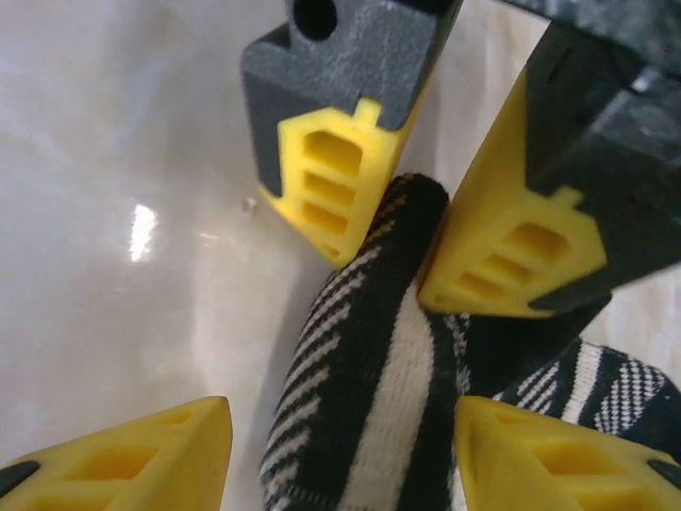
Which is farther away in this picture, the point at 305,118 or the point at 95,363?
1. the point at 95,363
2. the point at 305,118
1.
Tell me how far into the scene the point at 182,246 sits, measured from the camera.
1. 54 millimetres
2. 27 millimetres
3. 107 millimetres
3.
Estimate how far from the lens the point at 180,313 is.
1. 105 millimetres
2. 50 millimetres
1.
the depth at the point at 1,367?
1. 284 millimetres
2. 129 millimetres
3. 87 millimetres
4. 191 millimetres
3.
So how far away from us is the point at 14,274 in this picture?
1. 195 millimetres
2. 89 millimetres
2.
So how far is the point at 14,274 from the point at 95,363?
1. 26 millimetres
2. 15 millimetres
1.
